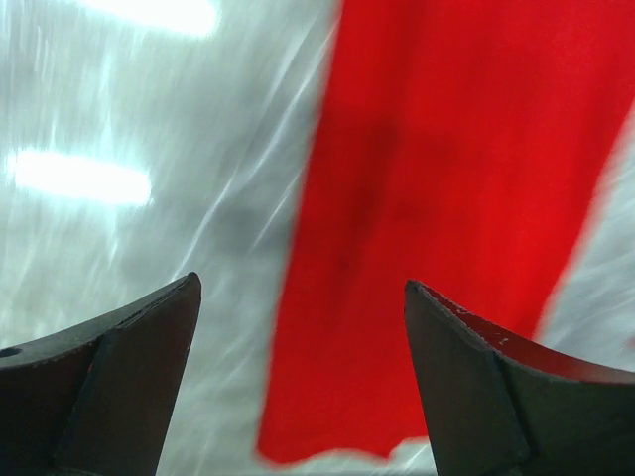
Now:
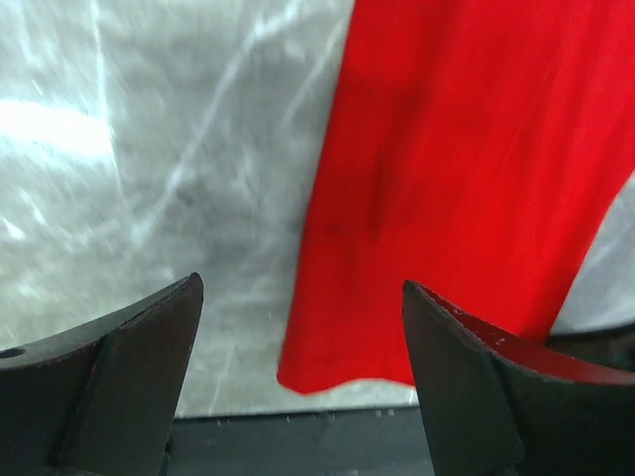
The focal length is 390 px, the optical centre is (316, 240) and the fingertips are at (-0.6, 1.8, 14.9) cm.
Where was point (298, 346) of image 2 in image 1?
[279, 409]
